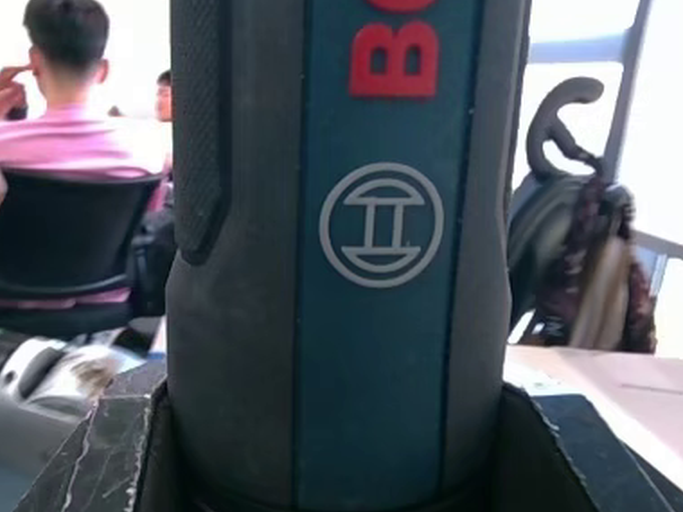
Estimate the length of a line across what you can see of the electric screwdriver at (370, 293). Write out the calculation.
Physical size: about 3.6 cm
Endpoints: (168, 292), (507, 295)
Apparent size = sqrt((507 - 168)^2 + (295 - 292)^2) = 339 px
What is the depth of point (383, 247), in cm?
6.5
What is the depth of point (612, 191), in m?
0.958
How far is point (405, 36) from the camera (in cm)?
6.1
